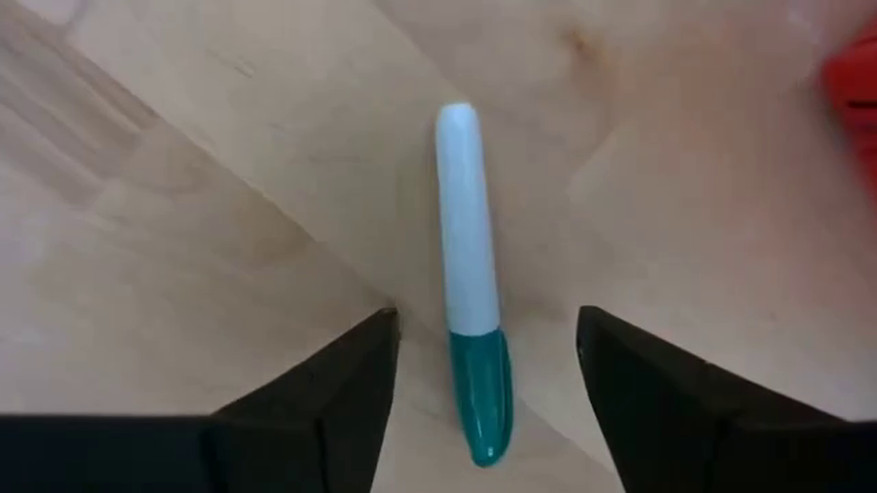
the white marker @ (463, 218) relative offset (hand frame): 0.005 m to the left, then 0.025 m up, then 0.006 m forward
